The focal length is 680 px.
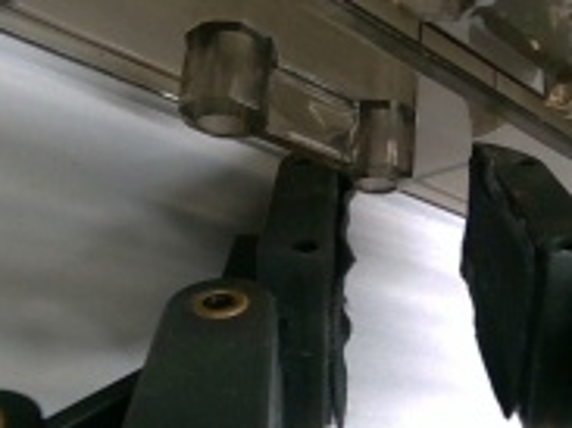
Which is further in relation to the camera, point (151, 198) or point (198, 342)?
point (151, 198)

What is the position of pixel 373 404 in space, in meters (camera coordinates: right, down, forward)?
(0.014, 0.030, 0.107)

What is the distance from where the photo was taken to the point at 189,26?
0.239 feet

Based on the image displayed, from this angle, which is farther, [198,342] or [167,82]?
[167,82]

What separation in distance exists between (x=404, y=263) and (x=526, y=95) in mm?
45

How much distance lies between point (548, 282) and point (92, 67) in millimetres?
61

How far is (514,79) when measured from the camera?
0.249ft

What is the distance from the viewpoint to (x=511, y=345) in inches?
2.98

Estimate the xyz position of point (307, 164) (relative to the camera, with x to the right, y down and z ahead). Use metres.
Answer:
(0.003, -0.007, 0.090)

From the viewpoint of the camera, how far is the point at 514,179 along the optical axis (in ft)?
0.27

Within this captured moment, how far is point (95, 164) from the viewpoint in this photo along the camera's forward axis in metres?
0.09

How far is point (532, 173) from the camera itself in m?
0.08

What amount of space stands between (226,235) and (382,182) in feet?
0.08

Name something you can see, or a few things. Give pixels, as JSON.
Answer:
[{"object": "clear drawer handle", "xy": [286, 107]}]

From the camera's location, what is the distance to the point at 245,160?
97 mm

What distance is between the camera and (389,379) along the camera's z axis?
0.11m

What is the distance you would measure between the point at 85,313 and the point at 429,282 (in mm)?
62

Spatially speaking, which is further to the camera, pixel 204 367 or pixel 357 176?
pixel 357 176
